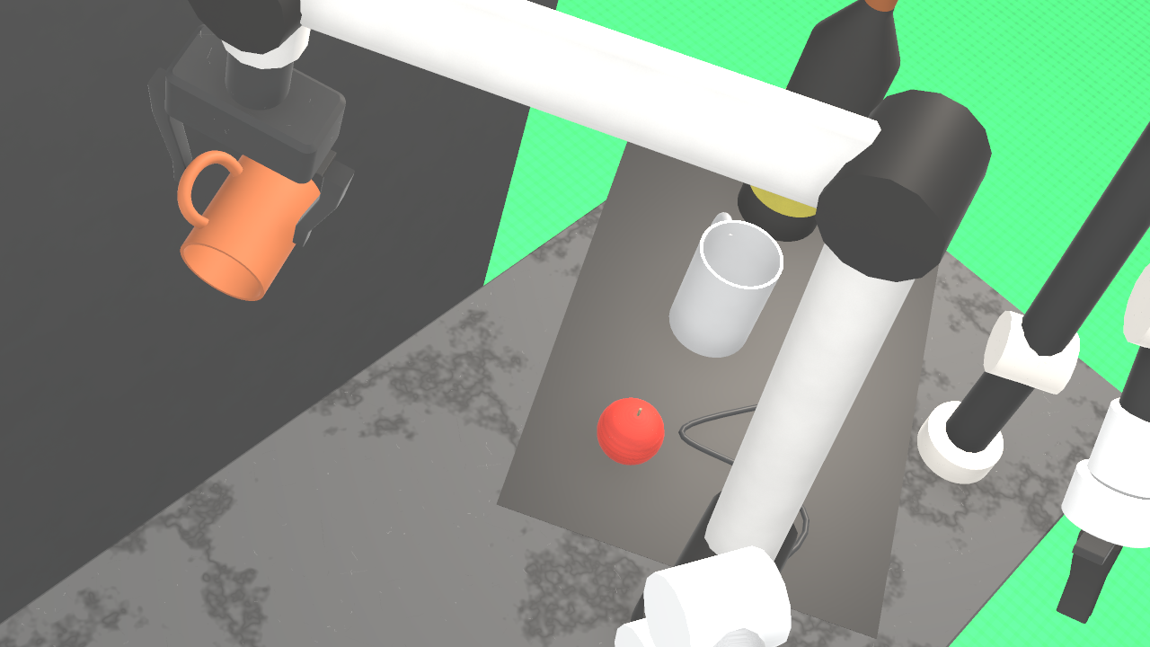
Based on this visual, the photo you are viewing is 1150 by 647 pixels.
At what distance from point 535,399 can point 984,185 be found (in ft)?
6.165

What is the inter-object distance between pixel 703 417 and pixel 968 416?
0.241m

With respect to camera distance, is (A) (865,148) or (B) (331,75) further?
(B) (331,75)

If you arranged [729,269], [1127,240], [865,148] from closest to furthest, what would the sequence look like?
[865,148] < [1127,240] < [729,269]

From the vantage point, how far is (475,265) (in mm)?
2244

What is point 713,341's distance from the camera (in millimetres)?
1448

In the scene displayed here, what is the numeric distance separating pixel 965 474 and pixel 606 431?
1.142 ft

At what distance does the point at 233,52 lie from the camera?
944mm

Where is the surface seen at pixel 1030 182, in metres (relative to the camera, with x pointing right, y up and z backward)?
(0.914, 0.283, -3.072)

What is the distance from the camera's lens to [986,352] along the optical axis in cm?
134.8

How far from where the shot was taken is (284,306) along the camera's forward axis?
1.867 meters

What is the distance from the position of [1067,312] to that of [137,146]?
84.0 cm

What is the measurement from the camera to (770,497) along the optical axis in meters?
1.052

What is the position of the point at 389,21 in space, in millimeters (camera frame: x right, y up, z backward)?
(-104, 170, -861)

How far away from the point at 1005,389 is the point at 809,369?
1.523ft

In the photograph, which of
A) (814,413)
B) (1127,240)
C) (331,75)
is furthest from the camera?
(331,75)

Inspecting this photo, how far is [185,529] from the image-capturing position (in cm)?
125.6

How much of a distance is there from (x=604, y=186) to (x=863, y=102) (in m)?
1.435

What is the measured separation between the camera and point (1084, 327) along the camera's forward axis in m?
2.874

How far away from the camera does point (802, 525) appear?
1378 mm

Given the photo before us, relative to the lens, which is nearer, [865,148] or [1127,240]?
[865,148]

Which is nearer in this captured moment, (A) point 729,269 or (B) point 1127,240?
(B) point 1127,240

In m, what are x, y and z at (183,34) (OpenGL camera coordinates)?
(-0.346, 0.256, -1.352)
